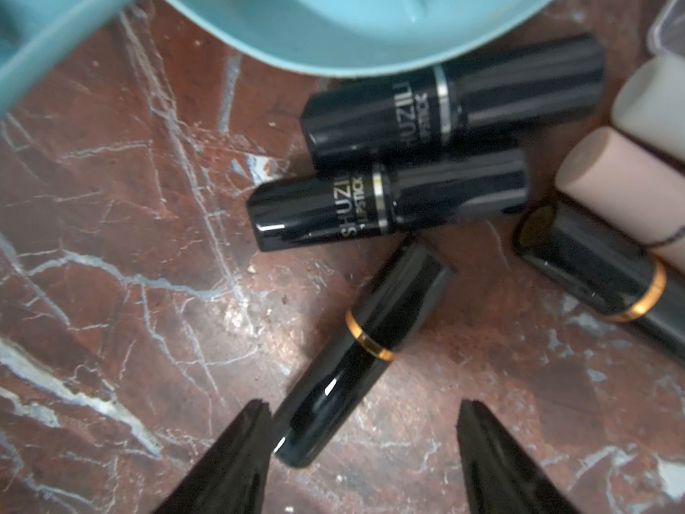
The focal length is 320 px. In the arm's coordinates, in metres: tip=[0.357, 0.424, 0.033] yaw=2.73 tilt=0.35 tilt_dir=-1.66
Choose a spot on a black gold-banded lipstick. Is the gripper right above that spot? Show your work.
Black gold-banded lipstick: at (360, 348)
Spot straight below the gripper: (366, 404)
Gap right in the picture ≈ -0.001 m
Gap up in the picture ≈ 0.018 m
Picture right, in the arm's axes = (cos(yaw), sin(yaw)) = (cos(2.73), sin(2.73)) = (-0.916, 0.400)
Picture up, in the arm's axes = (-sin(yaw), cos(yaw)) = (-0.400, -0.916)
Move = gap right × picture right + gap up × picture up = -0.001 × (-0.916, 0.400) + 0.018 × (-0.400, -0.916) = (-0.006, -0.017) m
Goal = tip + move = (0.357, 0.424) + (-0.006, -0.017) = (0.351, 0.407) m
Distance to move = √((-0.006)² + (-0.017)²) = 0.018 m
Lined up (within 0.02 m)? 0.018 < 0.02, so yes
